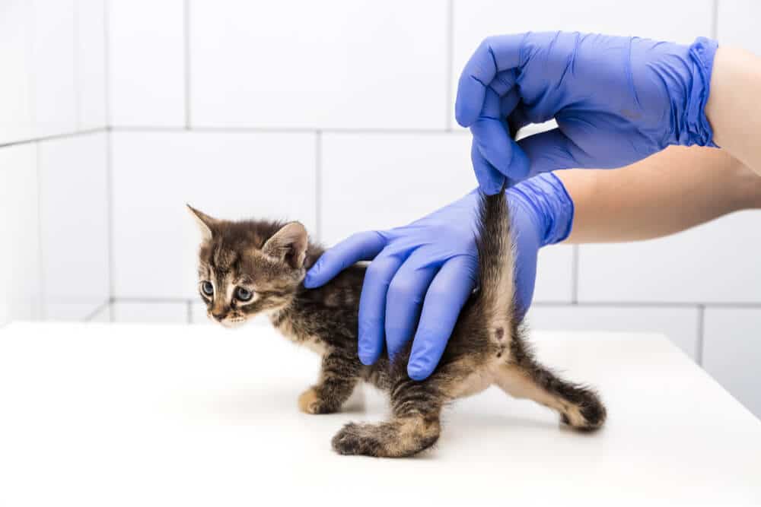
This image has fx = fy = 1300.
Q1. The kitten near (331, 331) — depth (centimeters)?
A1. 74.6 cm

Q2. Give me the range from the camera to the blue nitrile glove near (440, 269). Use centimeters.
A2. 73.9 cm

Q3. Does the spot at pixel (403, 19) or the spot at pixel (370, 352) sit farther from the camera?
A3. the spot at pixel (403, 19)

